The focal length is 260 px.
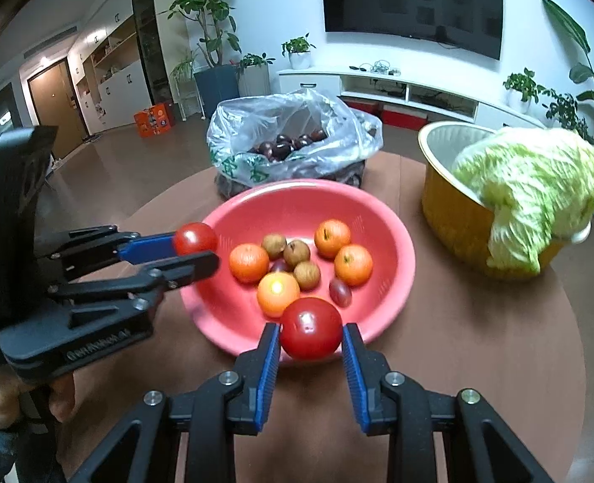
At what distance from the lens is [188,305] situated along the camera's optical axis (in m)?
0.17

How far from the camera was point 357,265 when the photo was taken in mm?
226

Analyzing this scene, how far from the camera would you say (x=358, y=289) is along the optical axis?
0.23m

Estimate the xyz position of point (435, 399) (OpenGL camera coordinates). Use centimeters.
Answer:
(4.6, -5.2, -6.4)

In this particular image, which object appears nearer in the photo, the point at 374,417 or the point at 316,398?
the point at 374,417

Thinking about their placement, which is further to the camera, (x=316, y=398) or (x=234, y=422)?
(x=316, y=398)

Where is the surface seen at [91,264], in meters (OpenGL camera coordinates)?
(-0.142, -0.011, -0.135)

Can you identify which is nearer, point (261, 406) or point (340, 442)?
point (261, 406)

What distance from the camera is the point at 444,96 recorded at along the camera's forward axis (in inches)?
58.41

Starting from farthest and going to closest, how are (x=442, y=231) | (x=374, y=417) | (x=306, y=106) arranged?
(x=306, y=106) → (x=442, y=231) → (x=374, y=417)

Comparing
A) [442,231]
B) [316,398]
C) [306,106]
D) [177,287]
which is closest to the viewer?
[177,287]

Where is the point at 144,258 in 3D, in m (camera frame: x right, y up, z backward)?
(-0.109, -0.010, -0.160)

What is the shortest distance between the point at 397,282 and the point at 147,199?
1.63 meters

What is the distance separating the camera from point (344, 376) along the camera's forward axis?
18.0cm

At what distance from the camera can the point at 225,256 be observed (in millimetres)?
252

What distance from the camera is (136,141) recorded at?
240.0 cm

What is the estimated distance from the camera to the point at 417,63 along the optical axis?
4.804ft

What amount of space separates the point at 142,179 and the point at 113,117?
285.2 centimetres

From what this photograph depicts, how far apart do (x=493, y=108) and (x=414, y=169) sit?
5.017 ft

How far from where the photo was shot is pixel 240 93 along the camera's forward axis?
2.05 meters

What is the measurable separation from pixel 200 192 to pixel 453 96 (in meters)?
1.96

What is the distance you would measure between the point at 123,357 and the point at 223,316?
13.7 cm

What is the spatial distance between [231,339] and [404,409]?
12.1 cm
